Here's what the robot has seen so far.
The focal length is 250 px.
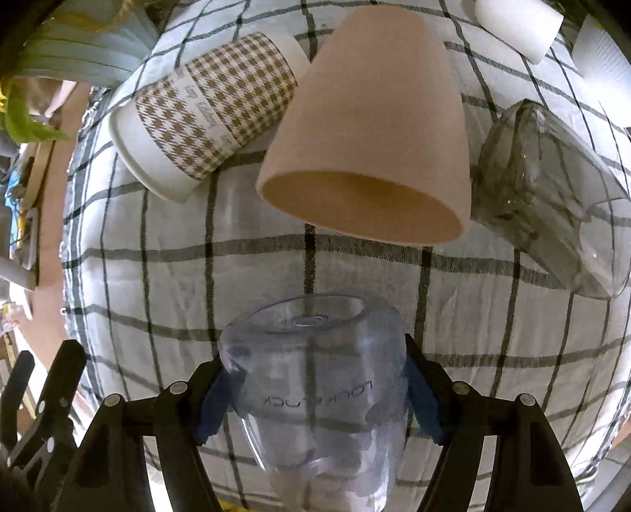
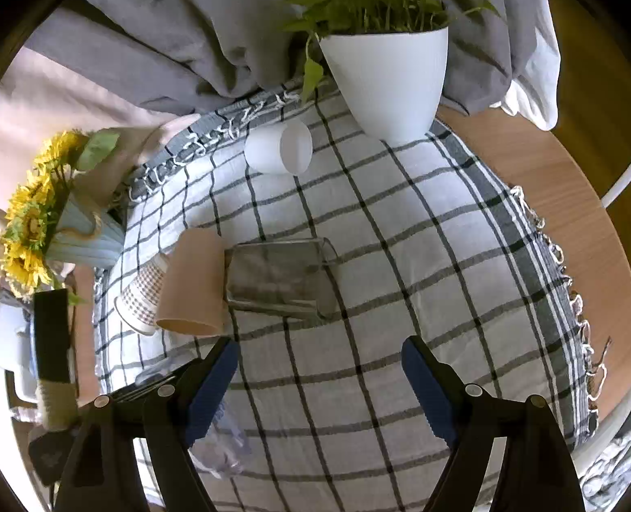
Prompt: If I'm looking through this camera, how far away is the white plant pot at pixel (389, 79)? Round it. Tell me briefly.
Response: 8 in from the camera.

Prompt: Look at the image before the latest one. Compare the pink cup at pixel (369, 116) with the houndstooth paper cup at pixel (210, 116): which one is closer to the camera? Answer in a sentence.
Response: The pink cup is closer.

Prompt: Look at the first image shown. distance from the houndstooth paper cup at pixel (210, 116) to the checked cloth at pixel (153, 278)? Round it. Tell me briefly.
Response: Looks like 5 in.

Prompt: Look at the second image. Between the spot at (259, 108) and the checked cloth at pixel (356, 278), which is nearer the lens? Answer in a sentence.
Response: It looks like the checked cloth at pixel (356, 278) is nearer.

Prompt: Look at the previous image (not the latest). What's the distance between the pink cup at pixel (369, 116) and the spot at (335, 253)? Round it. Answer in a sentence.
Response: It's about 3 in.

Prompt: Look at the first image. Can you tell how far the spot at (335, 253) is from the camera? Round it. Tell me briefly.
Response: About 5 in from the camera.

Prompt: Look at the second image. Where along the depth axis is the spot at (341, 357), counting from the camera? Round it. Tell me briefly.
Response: About 8 in from the camera.

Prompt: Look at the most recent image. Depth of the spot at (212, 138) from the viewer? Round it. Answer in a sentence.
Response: Its depth is about 15 in.

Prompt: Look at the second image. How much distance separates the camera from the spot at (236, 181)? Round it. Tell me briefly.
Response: Estimated at 13 in.

